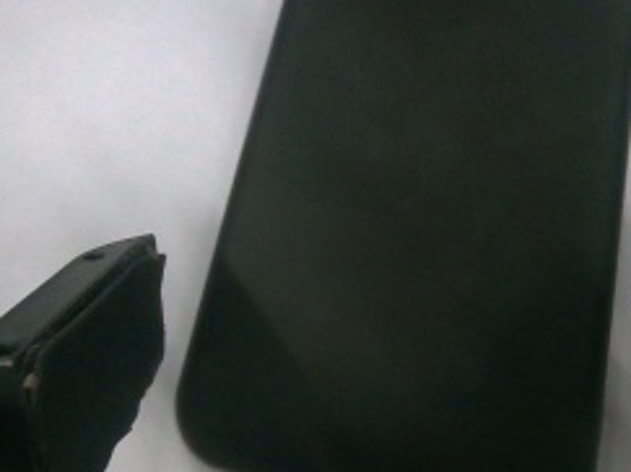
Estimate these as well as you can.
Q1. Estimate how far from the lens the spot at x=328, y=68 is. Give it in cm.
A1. About 11.6 centimetres.

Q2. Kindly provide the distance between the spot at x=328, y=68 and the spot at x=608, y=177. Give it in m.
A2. About 0.059 metres.

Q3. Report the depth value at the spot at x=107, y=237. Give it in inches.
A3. About 4.8 inches.

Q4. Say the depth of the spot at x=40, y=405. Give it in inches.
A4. About 2.4 inches.

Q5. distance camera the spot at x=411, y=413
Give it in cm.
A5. About 10.0 centimetres.

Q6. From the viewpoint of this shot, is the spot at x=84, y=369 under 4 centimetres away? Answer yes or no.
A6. No.

